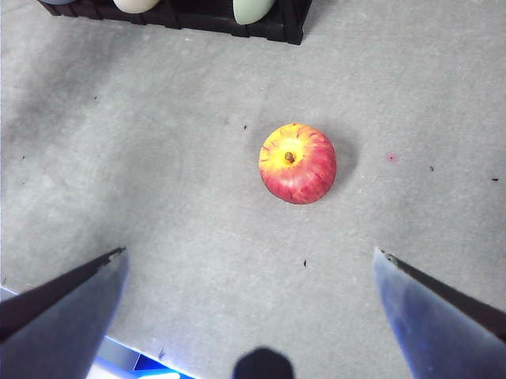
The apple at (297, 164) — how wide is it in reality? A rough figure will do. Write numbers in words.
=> Seven centimetres.
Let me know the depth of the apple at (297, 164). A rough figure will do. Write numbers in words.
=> Thirty-one centimetres.
